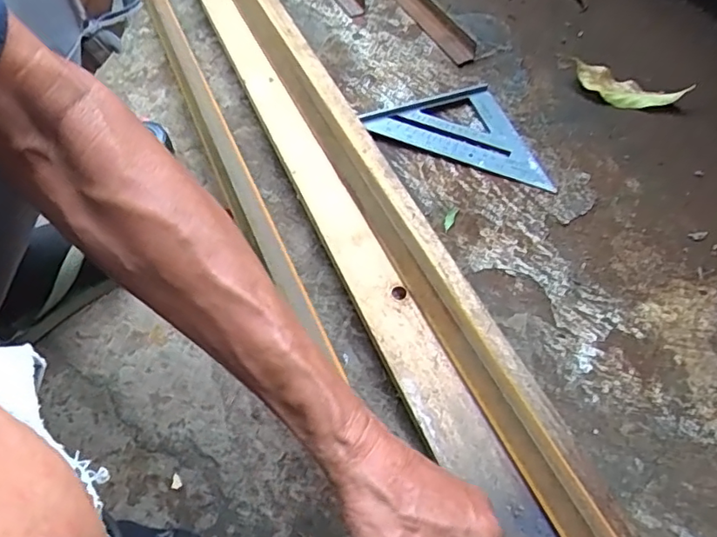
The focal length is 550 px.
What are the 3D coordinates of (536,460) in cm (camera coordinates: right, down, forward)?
(12.9, 14.0, 39.9)

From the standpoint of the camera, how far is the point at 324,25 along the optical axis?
800mm

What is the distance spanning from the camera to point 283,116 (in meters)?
0.651

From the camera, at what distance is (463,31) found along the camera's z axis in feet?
2.536

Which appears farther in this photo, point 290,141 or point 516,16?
point 516,16

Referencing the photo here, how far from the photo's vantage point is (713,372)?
0.488 meters

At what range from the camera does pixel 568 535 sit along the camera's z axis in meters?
0.373

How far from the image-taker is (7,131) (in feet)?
0.869

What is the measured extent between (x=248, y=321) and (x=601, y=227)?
44.2cm

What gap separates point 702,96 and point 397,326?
20.65 inches

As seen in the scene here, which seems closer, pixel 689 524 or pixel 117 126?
pixel 117 126

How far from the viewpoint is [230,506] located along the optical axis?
17.51 inches

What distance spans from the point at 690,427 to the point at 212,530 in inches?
15.71

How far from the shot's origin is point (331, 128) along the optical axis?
0.625 meters

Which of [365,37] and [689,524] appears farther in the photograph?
[365,37]

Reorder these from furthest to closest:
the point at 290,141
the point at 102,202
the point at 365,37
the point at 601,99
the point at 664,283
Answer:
1. the point at 365,37
2. the point at 601,99
3. the point at 290,141
4. the point at 664,283
5. the point at 102,202

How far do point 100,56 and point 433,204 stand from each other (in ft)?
1.195

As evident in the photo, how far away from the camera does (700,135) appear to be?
66.2cm

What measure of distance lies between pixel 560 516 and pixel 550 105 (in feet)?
1.660

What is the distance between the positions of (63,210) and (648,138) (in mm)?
630

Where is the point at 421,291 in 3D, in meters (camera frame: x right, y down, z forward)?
(0.056, 0.021, 0.494)

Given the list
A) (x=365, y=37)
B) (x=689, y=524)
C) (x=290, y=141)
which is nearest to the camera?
(x=689, y=524)

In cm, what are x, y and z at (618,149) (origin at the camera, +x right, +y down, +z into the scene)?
(30.3, -14.0, 64.4)
